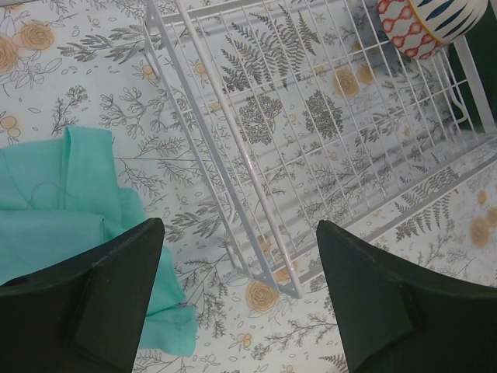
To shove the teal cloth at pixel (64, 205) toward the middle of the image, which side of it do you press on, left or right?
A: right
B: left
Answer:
B
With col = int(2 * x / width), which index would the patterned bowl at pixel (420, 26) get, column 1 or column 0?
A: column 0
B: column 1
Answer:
B
